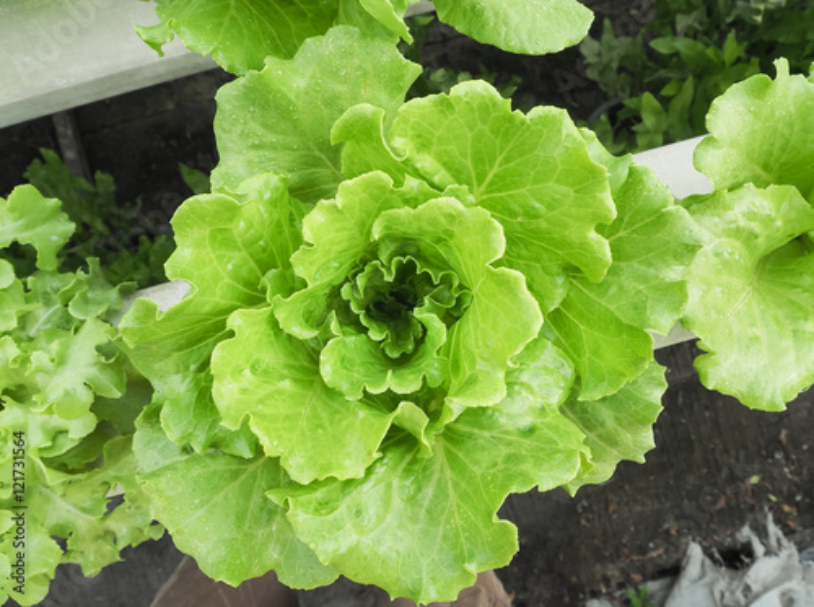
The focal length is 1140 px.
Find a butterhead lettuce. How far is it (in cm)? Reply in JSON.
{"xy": [399, 326], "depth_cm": 54.8}
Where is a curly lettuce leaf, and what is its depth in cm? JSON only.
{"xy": [437, 502], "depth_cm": 53.2}
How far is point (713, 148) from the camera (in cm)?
54.8
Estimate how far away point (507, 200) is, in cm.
51.1
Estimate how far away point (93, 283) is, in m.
0.638
